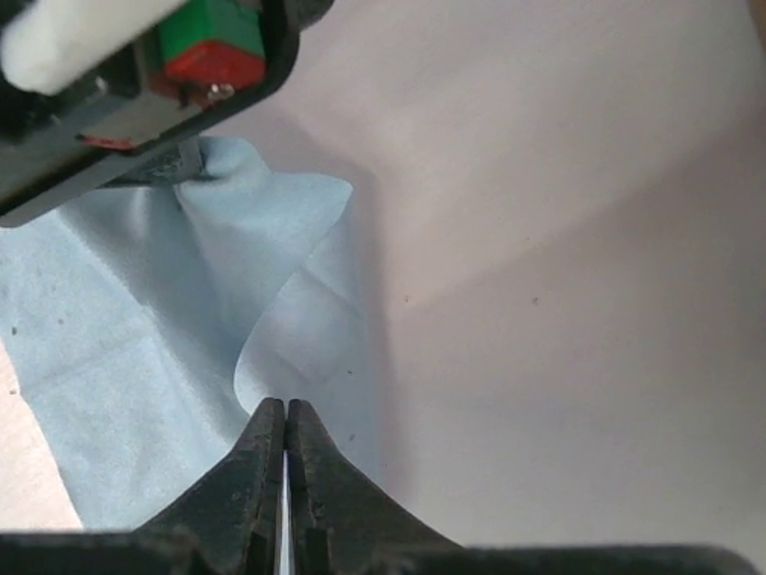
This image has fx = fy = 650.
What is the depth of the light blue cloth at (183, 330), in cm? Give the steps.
Physical span ≈ 10.1 cm
Edges: (16, 368), (358, 291)
Span in pixels = √((358 − 16)² + (368 − 291)²) = 351 px
Distance = focal length × physical span / span in pixels = 650 × 10.1 / 351 = 18.7 cm
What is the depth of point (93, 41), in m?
0.045
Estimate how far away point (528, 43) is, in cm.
16.6
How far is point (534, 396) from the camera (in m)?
0.167
